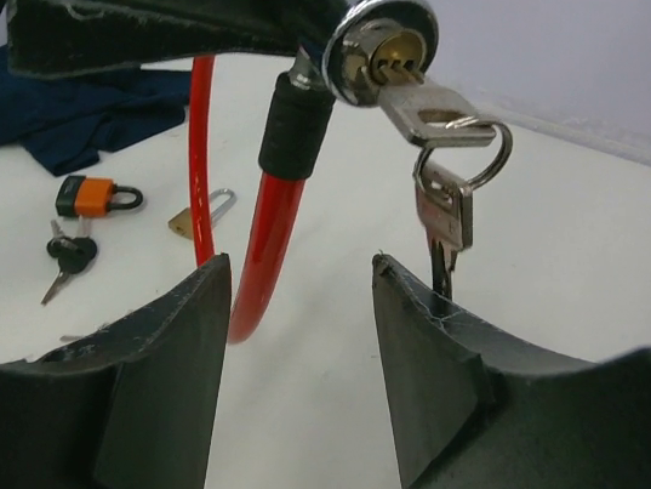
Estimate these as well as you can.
[request] If the orange padlock tows the chrome cylinder located at [381, 44] behind it, which way is the pair heading in the image, left or right?
Options: right | left
[reply] left
[request] Hit the orange padlock sideways toward the farthest side edge of the frame. Which way is that, left or right?
Options: left | right
[reply] right
[request] Is a right pan the correct fix for the spare key located at [444, 214] being off-centre?
Options: yes | no
[reply] yes
[request] Moving straight at a fixed speed, which of the chrome cylinder located at [381, 44] or the orange padlock would take the camera more seconds to touch?
Options: the chrome cylinder | the orange padlock
[reply] the orange padlock
[request] Suppose a cable pulls the orange padlock and the spare key located at [444, 214] toward the lens at the same speed. Does the spare key located at [444, 214] arrive first?
Options: no | yes
[reply] yes
[request] With y pointing up, when moving the mouse from the chrome cylinder located at [381, 44] to the orange padlock, is the vertical offset positive or negative?
Options: positive | negative
[reply] negative
